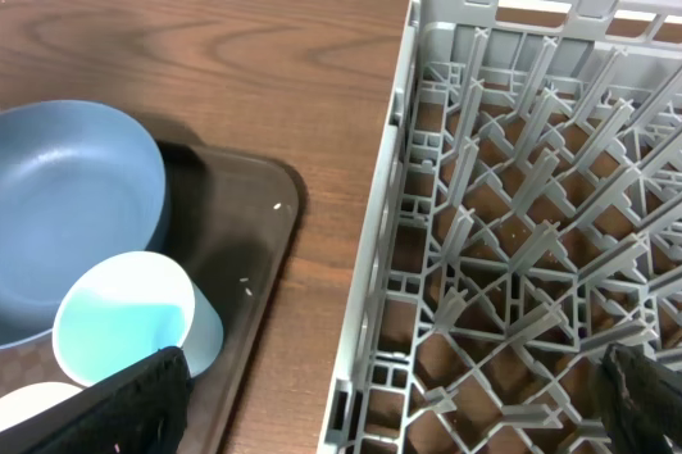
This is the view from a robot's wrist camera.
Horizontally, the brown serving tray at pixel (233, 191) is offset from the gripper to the left.
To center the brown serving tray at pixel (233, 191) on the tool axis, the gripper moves 13.5cm to the left and 5.0cm down.
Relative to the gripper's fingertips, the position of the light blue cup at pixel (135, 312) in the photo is higher.
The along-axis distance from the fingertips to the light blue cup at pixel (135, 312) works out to 14.9cm.
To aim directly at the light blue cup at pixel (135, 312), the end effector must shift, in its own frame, down.
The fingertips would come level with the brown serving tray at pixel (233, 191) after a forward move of 27.1cm.
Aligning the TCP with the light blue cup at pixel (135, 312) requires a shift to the left.
